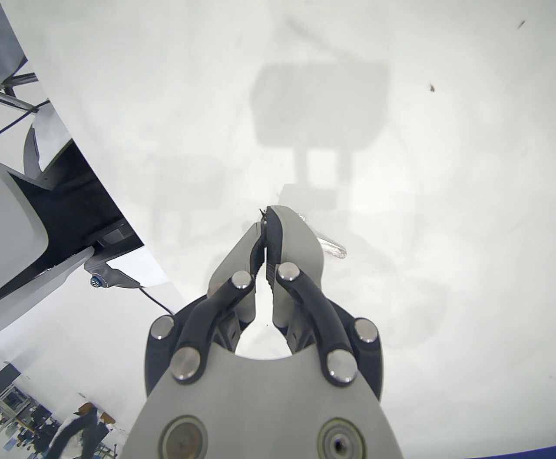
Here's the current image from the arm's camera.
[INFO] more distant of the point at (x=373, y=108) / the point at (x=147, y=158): The point at (x=147, y=158)
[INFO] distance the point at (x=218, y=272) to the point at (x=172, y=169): 98 millimeters
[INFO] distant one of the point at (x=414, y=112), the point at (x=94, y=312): The point at (x=94, y=312)
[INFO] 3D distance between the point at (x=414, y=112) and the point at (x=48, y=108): 699 millimeters
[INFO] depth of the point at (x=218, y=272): 94 millimeters
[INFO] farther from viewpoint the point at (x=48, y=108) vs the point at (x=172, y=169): The point at (x=48, y=108)
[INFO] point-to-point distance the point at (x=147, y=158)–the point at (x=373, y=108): 156 millimeters
